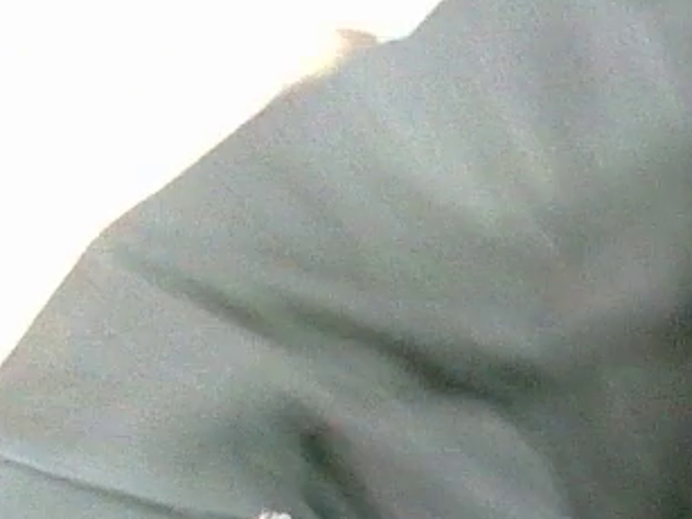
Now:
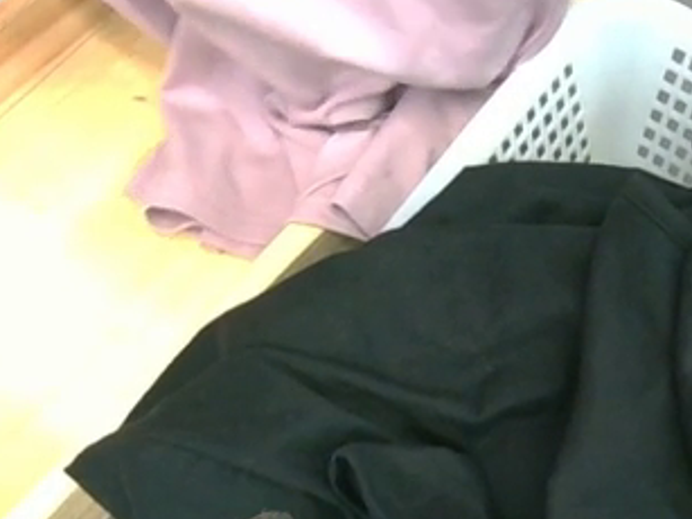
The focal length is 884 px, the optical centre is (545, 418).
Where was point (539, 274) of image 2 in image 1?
[646, 63]
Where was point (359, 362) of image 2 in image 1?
[316, 261]
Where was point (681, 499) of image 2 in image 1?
out of view
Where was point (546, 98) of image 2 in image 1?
out of view
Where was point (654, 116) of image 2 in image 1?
out of view
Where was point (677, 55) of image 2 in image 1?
out of view
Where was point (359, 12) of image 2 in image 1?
out of view
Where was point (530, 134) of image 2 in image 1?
out of view
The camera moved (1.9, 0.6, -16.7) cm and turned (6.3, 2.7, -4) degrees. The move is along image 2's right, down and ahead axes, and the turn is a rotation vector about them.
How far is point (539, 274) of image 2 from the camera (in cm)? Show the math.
Match in image 1: (646, 63)
Lens distortion: small
Without the rotation = (646, 63) rotated by (-6.3, -2.7, 4) degrees = (621, 179)
Disparity in y = 179 - 274 = -95 px
Pixels from centre = 179 - 418 = -239 px
Depth = (focal length * move down - pixels from centre * move ahead) / disparity = (884 * 0.6 - (-239) * (-16.7)) / (-95) = (530.4 - 3991.3) / (-95) = -3460.9 / (-95) = 36.4 cm
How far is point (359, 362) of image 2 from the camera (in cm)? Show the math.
Match in image 1: (316, 261)
Lens distortion: small
Without the rotation = (316, 261) rotated by (-6.3, -2.7, 4) degrees = (283, 341)
Disparity in x = 283 - 359 = -76 px
Pixels from centre = 283 - 545 = -262 px
Depth = (focal length * move right - pixels from centre * move ahead) / disparity = (884 * 1.9 - (-262) * (-16.7)) / (-76) = (1679.6 - 4375.4) / (-76) = -2695.8 / (-76) = 35.5 cm
